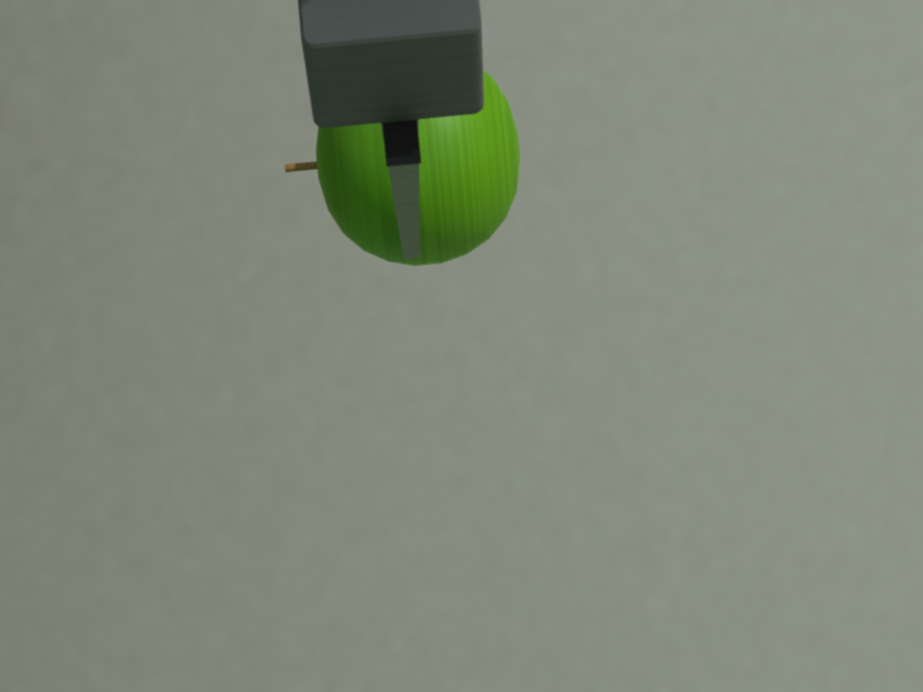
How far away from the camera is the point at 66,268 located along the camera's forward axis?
6.113ft

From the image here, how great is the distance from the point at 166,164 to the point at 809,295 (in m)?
0.419

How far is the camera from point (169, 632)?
177.2 centimetres

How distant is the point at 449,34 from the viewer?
74.0 centimetres

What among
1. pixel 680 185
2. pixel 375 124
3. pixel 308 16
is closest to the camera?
pixel 308 16

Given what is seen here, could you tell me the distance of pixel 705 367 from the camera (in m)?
1.833

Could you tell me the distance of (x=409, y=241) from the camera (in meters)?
0.890

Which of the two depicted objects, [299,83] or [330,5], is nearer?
[330,5]

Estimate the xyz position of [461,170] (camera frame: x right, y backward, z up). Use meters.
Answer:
(0.000, -0.892, 0.053)

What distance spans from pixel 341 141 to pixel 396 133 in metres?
0.120

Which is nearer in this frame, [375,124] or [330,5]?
[330,5]

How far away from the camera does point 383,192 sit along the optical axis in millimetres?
893

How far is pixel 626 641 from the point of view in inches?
69.55

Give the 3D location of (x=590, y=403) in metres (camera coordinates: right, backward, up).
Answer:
(0.080, -1.825, -0.036)

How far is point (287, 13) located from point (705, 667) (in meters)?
0.515

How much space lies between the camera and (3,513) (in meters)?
1.802

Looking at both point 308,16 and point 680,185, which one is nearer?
point 308,16

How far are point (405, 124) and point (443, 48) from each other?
40 mm

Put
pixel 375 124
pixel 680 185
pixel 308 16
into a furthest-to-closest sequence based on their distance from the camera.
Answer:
pixel 680 185 > pixel 375 124 > pixel 308 16

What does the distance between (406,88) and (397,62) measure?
1.5 centimetres

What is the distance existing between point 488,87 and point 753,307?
959mm

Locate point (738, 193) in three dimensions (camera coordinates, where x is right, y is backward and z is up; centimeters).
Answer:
(17.7, -187.8, 9.8)

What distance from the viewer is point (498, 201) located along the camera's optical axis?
90.6 centimetres
